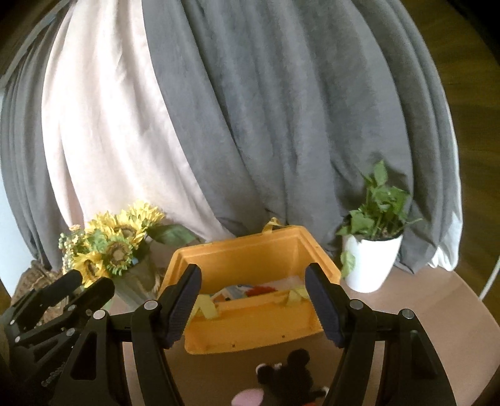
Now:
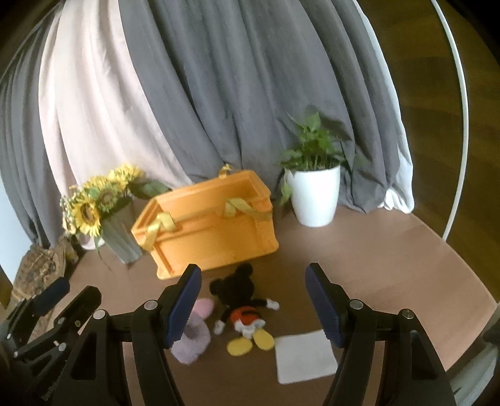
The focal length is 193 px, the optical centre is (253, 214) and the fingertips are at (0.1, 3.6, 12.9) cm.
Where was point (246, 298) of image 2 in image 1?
[306, 393]
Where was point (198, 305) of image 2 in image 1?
[246, 399]
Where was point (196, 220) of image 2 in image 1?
[248, 307]
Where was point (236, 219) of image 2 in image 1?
[297, 305]
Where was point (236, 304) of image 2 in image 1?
[290, 397]
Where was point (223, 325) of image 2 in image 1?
out of view
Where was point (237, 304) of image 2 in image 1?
[292, 397]
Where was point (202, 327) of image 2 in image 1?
out of view
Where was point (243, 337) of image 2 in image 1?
out of view
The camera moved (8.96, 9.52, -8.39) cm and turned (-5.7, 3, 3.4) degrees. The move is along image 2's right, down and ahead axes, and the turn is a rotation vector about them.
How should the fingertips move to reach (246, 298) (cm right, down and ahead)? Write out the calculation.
Same point in image 1: (306, 393)
Lens distortion: too large to triangulate
Depth ≈ 28.6 cm
Right of the camera ≈ -1.0 cm
Down from the camera ≈ 13.3 cm
From the fingertips = (right, down, depth) - fingertips = (-1.0, 13.3, 28.6) - (0.1, 3.6, 12.9) = (-1.1, 9.7, 15.7) cm
If I closed now, would that point be between the fingertips? no
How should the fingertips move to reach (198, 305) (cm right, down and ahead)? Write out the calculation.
Same point in image 1: (246, 399)
Lens distortion: too large to triangulate
Depth ≈ 28.7 cm
Right of the camera ≈ -9.0 cm
Down from the camera ≈ 15.1 cm
From the fingertips = (right, down, depth) - fingertips = (-9.0, 15.1, 28.7) - (0.1, 3.6, 12.9) = (-9.1, 11.5, 15.8) cm
If I closed now, would that point be between the fingertips? no
